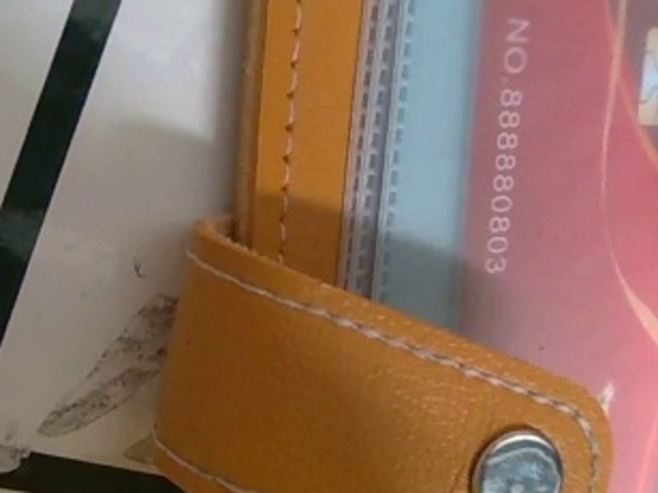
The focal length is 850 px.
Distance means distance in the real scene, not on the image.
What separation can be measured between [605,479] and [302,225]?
0.039m

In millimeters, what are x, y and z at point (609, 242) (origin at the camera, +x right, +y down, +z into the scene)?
(33, 0, 100)

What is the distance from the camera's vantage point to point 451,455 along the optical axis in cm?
7.6

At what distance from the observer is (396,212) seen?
85 millimetres

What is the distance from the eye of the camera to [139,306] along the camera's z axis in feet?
0.263

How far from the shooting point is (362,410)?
73mm

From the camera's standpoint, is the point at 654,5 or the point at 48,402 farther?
the point at 654,5

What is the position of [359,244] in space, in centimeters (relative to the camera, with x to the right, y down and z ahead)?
(0.3, 0.0, 8.4)

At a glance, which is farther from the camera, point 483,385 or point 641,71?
point 641,71

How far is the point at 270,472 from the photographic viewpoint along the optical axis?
72mm

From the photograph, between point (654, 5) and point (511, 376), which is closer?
point (511, 376)

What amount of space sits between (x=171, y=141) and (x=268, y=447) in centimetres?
3.0

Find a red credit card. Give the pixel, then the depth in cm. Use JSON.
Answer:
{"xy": [622, 210], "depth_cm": 10.0}

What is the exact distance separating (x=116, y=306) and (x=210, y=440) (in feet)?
0.055

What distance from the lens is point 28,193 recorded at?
73 mm

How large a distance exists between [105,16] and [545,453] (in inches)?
2.23

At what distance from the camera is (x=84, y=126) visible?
7.5 cm

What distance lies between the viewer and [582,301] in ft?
0.326
